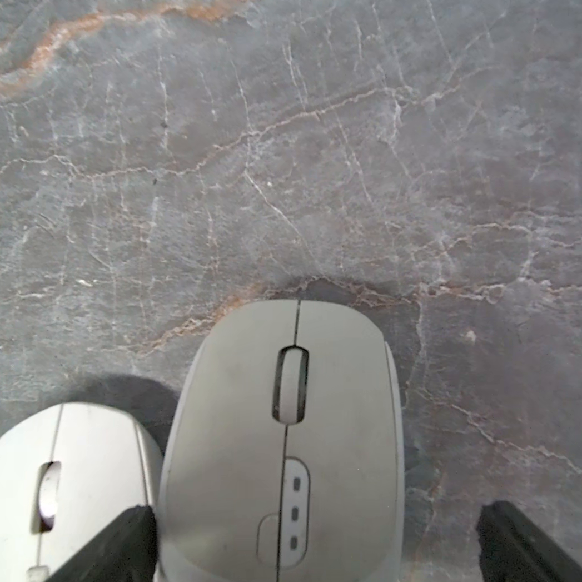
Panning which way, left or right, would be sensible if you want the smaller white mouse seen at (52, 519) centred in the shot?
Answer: left
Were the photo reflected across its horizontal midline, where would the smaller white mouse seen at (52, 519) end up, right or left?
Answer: left
